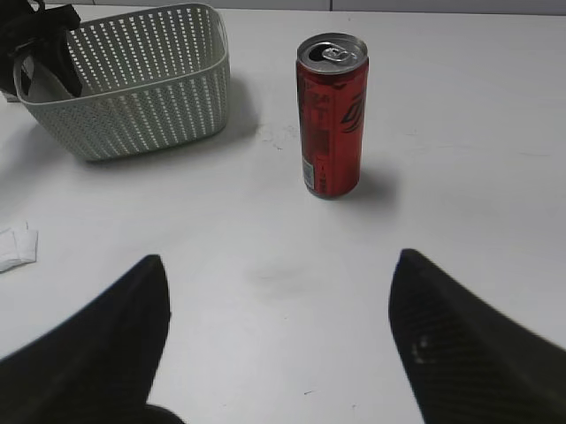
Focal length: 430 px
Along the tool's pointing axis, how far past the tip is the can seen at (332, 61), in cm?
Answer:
Approximately 21.7 centimeters.
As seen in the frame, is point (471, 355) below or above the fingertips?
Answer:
Below.
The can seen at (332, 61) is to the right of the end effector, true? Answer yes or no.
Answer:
yes
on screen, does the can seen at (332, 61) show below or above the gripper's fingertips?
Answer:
Above.
